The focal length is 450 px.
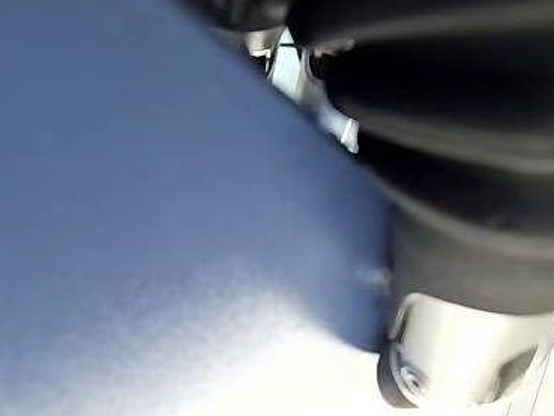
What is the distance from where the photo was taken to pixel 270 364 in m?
0.082

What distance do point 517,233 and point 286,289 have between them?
3.5cm

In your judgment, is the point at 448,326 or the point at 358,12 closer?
the point at 358,12

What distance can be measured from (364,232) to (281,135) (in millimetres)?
27

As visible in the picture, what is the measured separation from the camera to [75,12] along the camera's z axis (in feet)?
0.166

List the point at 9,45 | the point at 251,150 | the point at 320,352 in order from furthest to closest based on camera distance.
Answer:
the point at 320,352, the point at 251,150, the point at 9,45

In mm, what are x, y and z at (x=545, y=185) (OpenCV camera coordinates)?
(31, -2, 58)

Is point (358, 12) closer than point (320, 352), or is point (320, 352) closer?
point (358, 12)

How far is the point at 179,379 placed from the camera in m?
0.071

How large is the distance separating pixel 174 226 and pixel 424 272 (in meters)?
0.044

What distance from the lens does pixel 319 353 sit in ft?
0.293

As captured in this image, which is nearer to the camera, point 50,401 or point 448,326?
point 50,401

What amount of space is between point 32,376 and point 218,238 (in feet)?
0.108

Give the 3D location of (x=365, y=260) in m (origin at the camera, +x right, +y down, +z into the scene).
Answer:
(0.017, 0.010, 0.089)

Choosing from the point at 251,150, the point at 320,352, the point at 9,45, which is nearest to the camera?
the point at 9,45

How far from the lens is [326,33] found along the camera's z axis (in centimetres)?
5.5

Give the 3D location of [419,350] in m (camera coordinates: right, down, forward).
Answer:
(0.028, 0.029, 0.092)

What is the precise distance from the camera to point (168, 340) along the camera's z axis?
6.8 cm

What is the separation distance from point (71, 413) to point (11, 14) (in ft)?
0.173

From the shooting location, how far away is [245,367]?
0.258 ft

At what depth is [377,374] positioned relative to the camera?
0.337ft

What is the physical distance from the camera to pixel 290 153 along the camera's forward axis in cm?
7.3
